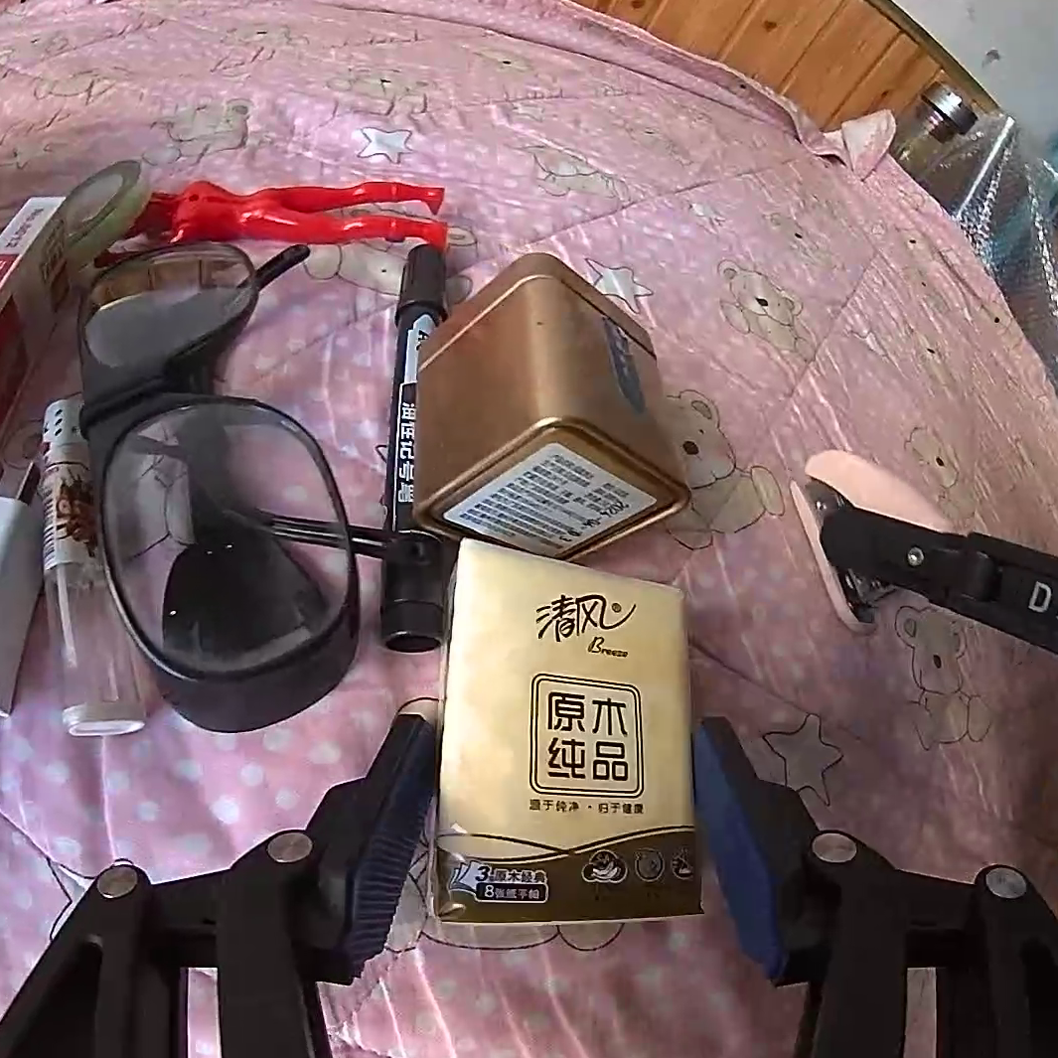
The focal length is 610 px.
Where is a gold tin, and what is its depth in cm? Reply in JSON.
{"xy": [546, 415], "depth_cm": 10.8}
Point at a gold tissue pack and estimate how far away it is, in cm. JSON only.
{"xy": [566, 743], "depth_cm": 11.2}
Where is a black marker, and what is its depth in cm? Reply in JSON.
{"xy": [407, 435], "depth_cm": 14.4}
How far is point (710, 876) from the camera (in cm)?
13.2
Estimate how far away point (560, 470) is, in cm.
11.8
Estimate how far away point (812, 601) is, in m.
0.190
